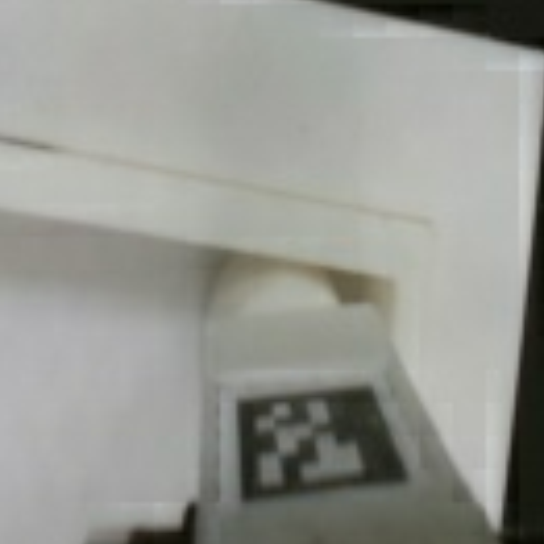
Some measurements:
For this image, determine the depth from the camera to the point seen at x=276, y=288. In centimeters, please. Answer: 12.9 centimeters
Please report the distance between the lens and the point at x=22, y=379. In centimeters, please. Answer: 14.9 centimeters
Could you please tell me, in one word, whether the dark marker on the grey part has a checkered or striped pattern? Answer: Checkered
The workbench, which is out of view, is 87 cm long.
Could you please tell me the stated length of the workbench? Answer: It is 87 cm.
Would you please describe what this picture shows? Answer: A grey gripper part bearing a square black-and-white marker reaches towards a pale, rounded object beside a white surface with a raised edge.
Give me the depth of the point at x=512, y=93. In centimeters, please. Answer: 12.6 centimeters
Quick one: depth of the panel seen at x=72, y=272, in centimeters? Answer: 14.7 centimeters
